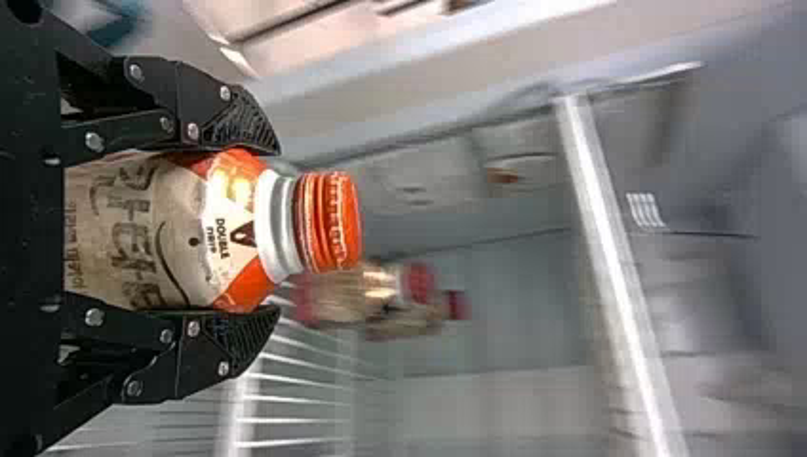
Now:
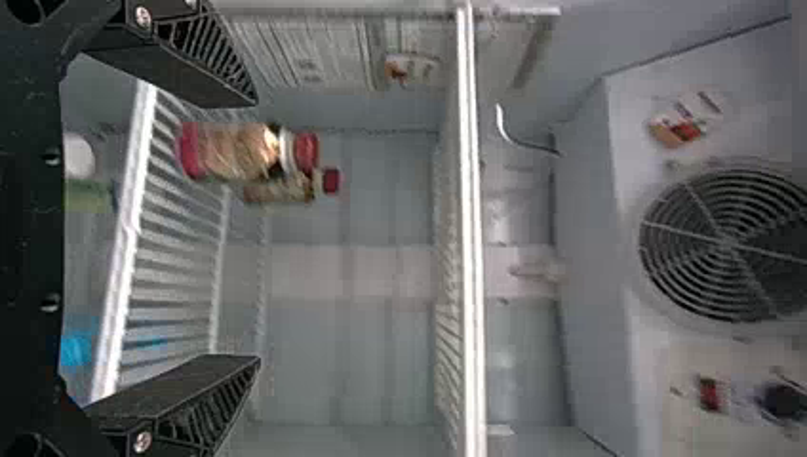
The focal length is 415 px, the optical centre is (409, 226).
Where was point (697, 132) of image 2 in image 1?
out of view
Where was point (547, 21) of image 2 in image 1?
[681, 79]
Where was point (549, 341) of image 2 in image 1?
out of view
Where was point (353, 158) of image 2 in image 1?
[478, 274]
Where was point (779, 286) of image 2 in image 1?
out of view
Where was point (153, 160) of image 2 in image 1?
hidden
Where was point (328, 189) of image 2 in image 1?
[452, 315]
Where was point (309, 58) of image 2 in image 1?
[411, 184]
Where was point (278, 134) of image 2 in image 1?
[388, 270]
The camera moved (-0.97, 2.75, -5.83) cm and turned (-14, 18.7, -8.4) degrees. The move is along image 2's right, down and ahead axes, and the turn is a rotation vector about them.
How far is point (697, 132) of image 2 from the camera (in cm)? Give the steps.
In image 1: out of view, so can't triangulate
Depth ≈ 44.8 cm
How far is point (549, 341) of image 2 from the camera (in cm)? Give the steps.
In image 1: out of view, so can't triangulate
Depth ≈ 65.1 cm
